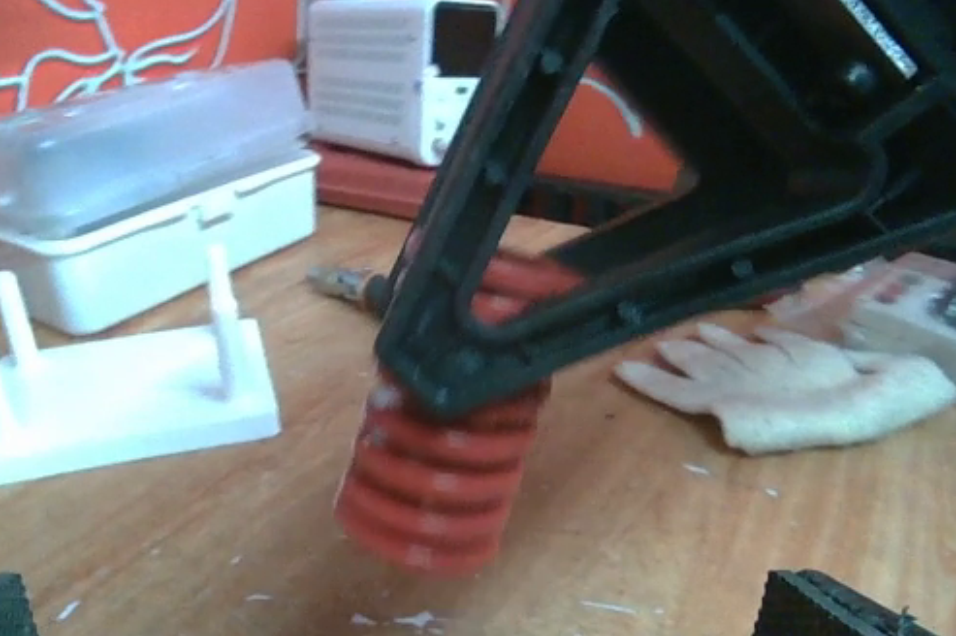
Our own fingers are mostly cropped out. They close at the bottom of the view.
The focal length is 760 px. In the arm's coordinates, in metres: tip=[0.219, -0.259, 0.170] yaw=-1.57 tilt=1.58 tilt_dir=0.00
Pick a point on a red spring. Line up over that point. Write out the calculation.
Red spring: pixel (427, 489)
Going straight down, the gripper lands: below the image
Offset right in the image ≈ 0.006 m
Offset up in the image ≈ 0.027 m
Image right, in the arm's axes = (cos(yaw), sin(yaw)) = (cos(-1.57), sin(-1.57)) = (0.001, -1.000)
Image up, in the arm's axes = (-sin(yaw), cos(yaw)) = (1.000, 0.001)
Move = offset right × image right + offset up × image up = 0.006 × (0.001, -1.000) + 0.027 × (1.000, 0.001) = (0.027, -0.006) m
Target = tip + move = (0.219, -0.259) + (0.027, -0.006) = (0.246, -0.265) m
Distance to move = √(0.027² + (-0.006)²) = 0.028 m
Lined up before moving (within 0.02 m)? 0.028 ≥ 0.02, so no
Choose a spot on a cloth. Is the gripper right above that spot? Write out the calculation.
Cloth: pixel (782, 390)
Going straight down, the gripper lands: below the image
Offset right in the image ≈ 0.199 m
Offset up in the image ≈ 0.279 m
Image right, in the arm's axes = (cos(yaw), sin(yaw)) = (cos(-1.57), sin(-1.57)) = (0.001, -1.000)
Image up, in the arm's axes = (-sin(yaw), cos(yaw)) = (1.000, 0.001)
Move = offset right × image right + offset up × image up = 0.199 × (0.001, -1.000) + 0.279 × (1.000, 0.001) = (0.279, -0.199) m
Target = tip + move = (0.219, -0.259) + (0.279, -0.199) = (0.498, -0.458) m
Distance to move = √(0.279² + (-0.199)²) = 0.343 m
Lined up (within 0.02 m)? 0.343 ≥ 0.02, so no
